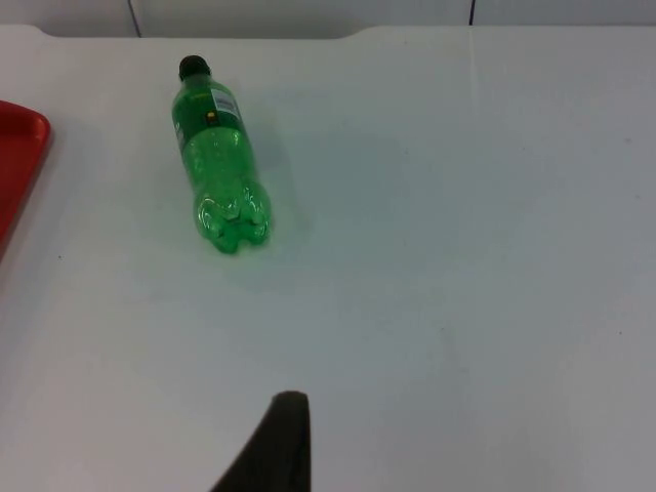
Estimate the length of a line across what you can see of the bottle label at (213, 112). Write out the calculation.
Physical span ≈ 5.5 cm
Opposite edges: (175, 124), (236, 106)
Span in pixels = sqrt((236 - 175)^2 + (124 - 106)^2) = 64 px
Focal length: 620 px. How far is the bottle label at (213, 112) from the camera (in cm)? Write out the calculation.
Depth = focal length * physical span / span in pixels = 620 * 5.5 / 64 = 53.3 cm
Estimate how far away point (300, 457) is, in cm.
9.3
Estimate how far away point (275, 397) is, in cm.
43.0
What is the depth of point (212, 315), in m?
0.478
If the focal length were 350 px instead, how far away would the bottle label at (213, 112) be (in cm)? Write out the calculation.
Depth = focal length * physical span / span in pixels = 350 * 5.5 / 64 = 30.1 cm
